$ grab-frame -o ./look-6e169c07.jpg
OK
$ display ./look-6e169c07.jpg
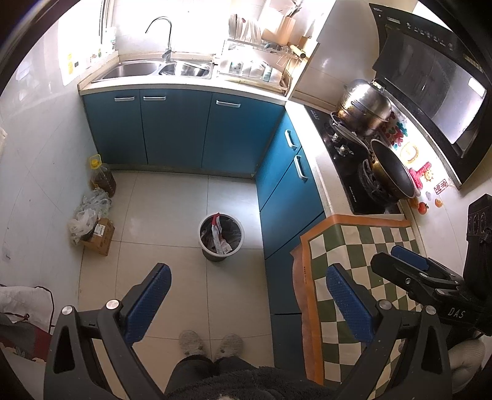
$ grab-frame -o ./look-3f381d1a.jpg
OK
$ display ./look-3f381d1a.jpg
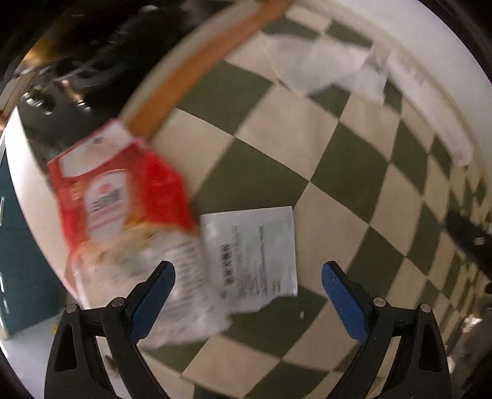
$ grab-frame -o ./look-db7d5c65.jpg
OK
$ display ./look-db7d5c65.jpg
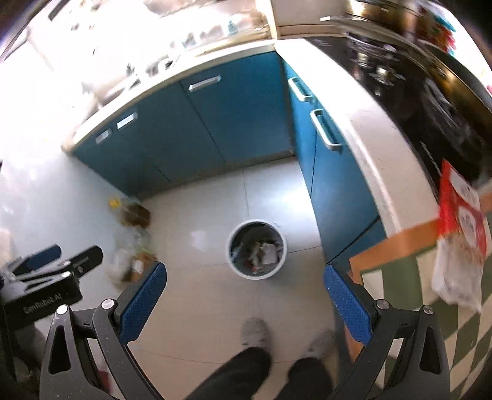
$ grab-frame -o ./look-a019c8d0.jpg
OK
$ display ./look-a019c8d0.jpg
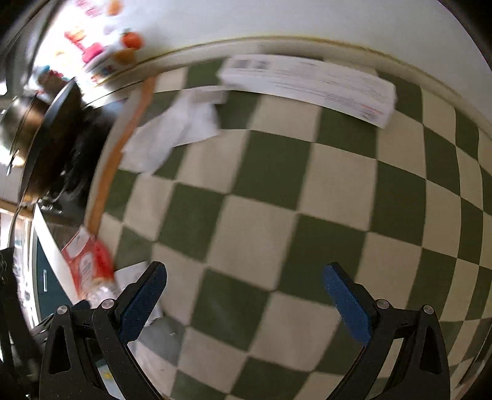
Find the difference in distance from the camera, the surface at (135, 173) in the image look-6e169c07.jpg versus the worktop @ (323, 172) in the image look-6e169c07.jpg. approx. 0.579 metres
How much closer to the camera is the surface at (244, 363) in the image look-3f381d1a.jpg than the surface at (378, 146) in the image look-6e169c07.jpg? 0.518 metres
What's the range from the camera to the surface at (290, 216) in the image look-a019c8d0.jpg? approx. 0.204 metres
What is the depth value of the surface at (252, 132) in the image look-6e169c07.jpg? approx. 1.043 metres
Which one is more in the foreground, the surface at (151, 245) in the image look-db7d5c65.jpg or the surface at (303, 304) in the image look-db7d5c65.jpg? the surface at (303, 304) in the image look-db7d5c65.jpg
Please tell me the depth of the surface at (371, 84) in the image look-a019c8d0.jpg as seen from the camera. approx. 0.146 metres
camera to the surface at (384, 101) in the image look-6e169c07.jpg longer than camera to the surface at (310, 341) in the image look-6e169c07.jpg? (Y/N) Y
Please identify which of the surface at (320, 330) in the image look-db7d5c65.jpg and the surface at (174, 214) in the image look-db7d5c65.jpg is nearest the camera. the surface at (320, 330) in the image look-db7d5c65.jpg
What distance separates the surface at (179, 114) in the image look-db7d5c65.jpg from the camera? approx. 0.707 metres
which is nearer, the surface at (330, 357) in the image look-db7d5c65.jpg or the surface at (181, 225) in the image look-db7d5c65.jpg the surface at (330, 357) in the image look-db7d5c65.jpg
